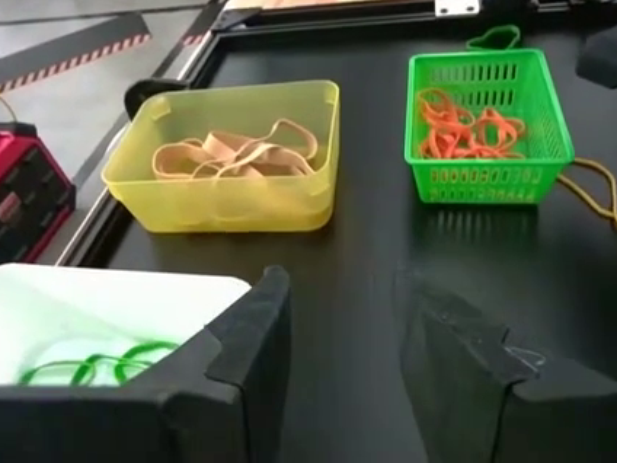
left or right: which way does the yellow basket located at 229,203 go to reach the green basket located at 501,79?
right
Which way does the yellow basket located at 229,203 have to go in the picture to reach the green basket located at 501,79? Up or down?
up
